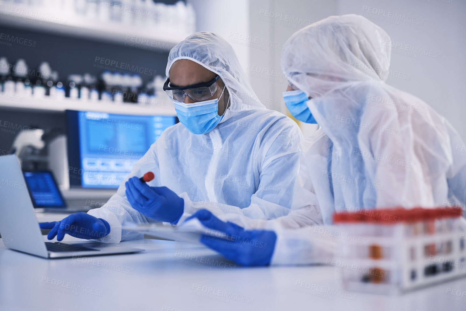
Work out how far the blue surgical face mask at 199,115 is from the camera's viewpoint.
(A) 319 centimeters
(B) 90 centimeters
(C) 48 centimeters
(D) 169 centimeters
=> D
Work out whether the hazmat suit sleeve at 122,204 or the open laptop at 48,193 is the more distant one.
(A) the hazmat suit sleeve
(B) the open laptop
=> B
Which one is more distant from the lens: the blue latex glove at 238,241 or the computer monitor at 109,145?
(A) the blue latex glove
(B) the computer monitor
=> B
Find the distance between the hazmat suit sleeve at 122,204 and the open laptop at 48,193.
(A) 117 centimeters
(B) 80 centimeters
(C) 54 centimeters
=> B
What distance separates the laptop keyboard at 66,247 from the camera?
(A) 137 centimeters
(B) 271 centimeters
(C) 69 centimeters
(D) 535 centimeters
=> A
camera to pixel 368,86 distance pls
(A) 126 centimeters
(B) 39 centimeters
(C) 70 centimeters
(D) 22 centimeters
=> A
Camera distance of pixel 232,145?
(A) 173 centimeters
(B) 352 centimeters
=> A
